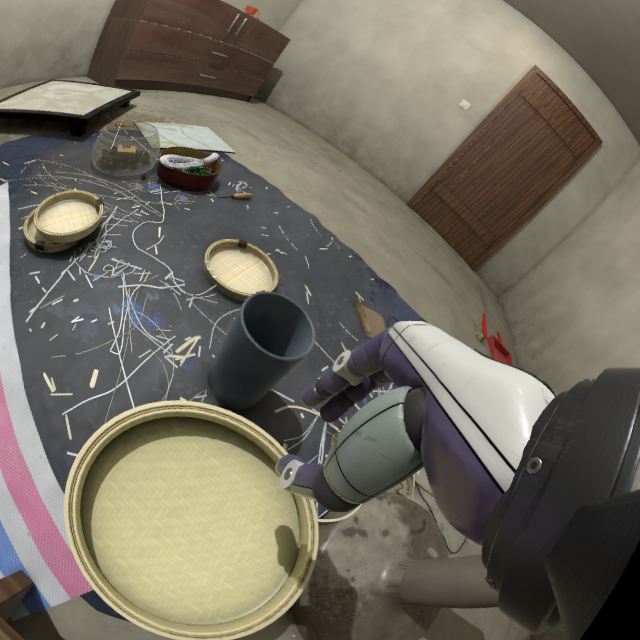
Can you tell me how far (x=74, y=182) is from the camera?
1.571ft

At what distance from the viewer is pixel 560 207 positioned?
1.813m

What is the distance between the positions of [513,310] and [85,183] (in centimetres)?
303.3

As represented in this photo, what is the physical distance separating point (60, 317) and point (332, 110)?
2922 millimetres

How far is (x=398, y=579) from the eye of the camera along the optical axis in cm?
29.5

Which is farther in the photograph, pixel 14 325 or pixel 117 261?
pixel 117 261

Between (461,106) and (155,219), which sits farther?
(461,106)

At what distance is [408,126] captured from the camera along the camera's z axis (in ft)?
6.829

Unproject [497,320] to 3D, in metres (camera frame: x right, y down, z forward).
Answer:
(1.479, 0.004, 1.969)

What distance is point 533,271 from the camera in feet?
7.278

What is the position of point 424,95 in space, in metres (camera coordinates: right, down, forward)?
(0.980, -2.104, 1.847)

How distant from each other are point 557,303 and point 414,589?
7.619ft

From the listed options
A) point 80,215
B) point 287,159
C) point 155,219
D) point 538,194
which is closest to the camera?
point 80,215

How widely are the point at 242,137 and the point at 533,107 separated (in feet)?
8.409

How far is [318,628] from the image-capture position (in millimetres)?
225

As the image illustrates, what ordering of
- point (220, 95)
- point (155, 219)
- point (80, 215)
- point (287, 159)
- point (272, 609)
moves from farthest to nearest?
point (220, 95), point (287, 159), point (155, 219), point (80, 215), point (272, 609)

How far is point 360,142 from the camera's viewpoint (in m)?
2.340

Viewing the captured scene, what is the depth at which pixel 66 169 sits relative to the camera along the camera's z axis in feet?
1.568

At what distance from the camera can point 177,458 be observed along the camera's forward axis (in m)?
0.178

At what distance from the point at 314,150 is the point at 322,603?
2401 millimetres

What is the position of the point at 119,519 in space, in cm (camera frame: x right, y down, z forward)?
(-14.4, 14.3, 12.3)

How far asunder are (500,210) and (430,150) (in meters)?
0.887

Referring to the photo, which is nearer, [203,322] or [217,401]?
[217,401]
